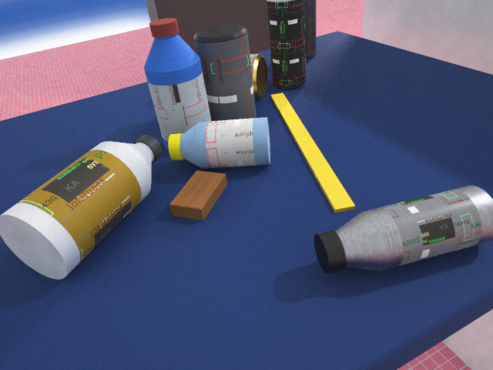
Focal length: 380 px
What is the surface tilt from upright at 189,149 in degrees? 17
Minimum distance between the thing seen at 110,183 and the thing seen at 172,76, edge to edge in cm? 4.4
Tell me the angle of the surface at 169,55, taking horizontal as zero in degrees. 56
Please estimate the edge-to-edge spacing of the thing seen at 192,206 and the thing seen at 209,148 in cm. 1.0
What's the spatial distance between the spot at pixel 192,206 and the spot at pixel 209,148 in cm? 7.5
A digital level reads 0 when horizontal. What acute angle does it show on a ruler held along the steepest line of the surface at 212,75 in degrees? 90
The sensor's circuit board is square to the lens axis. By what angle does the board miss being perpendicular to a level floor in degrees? 35
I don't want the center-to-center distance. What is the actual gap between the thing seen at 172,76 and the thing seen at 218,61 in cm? 0.6
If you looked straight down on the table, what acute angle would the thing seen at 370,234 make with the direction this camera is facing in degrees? 81
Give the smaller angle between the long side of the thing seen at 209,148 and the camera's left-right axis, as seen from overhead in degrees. 4
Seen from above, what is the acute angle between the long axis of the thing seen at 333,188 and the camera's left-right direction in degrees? 81
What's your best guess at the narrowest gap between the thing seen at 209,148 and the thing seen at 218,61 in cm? 5.1
